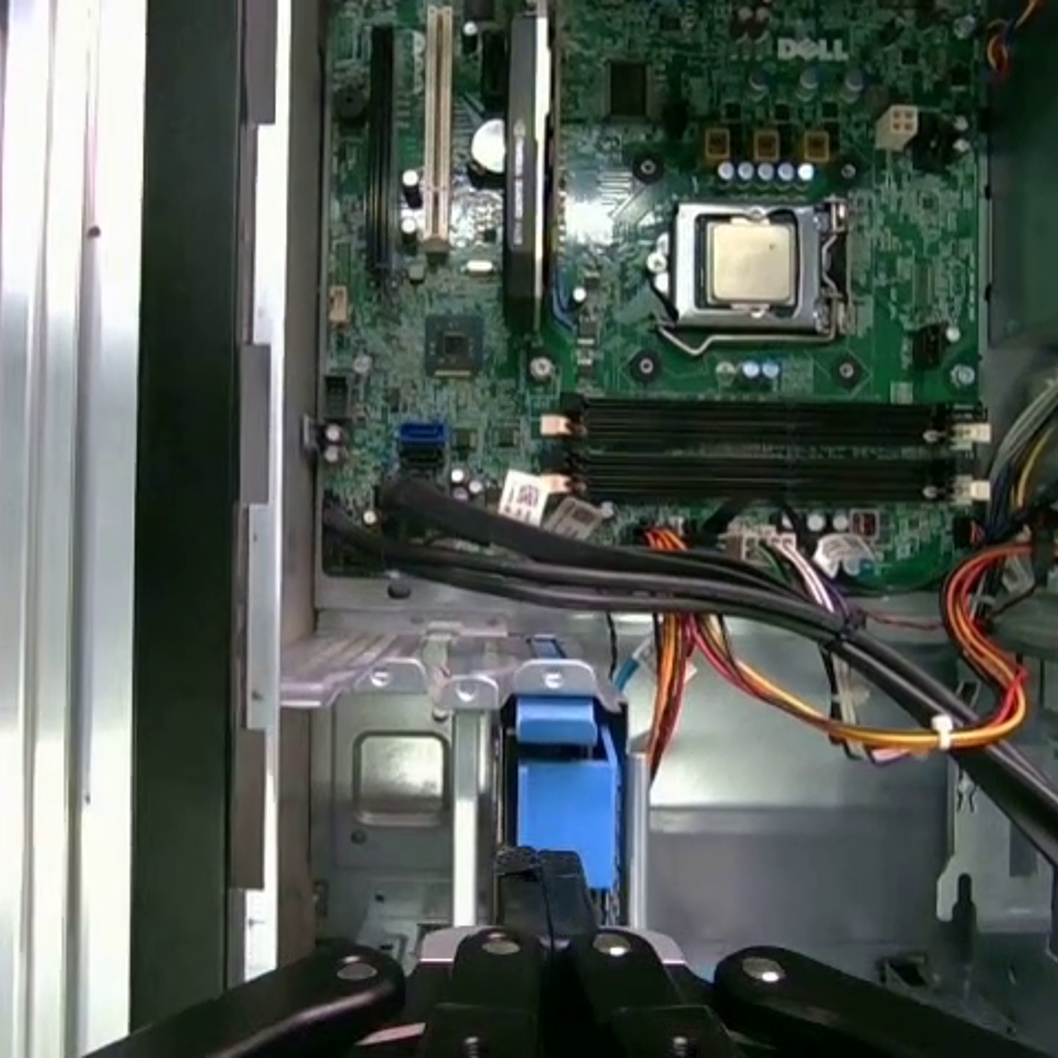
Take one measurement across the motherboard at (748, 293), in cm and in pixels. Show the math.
Real size ≈ 24.7 cm
Endpoints: (325, 293), (981, 293)
Apparent size = 981 - 325 = 656 px
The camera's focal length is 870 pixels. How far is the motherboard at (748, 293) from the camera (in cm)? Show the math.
Depth = focal length * real size / apparent size = 870 * 24.7 / 656 = 32.8 cm
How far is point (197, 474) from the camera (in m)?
0.167
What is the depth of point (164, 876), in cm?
16.6
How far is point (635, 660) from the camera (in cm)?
27.5
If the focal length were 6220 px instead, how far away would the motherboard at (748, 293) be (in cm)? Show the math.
Depth = focal length * real size / apparent size = 6220 * 24.7 / 656 = 234.2 cm
